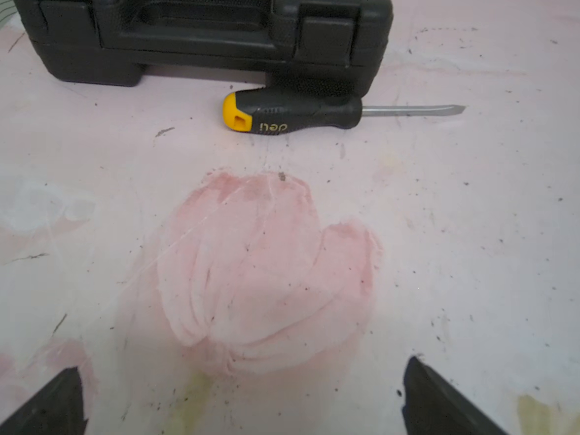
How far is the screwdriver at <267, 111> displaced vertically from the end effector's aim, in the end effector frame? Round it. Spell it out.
Up: four centimetres

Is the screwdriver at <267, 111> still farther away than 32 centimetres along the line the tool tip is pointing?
No

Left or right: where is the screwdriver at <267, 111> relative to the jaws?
Right

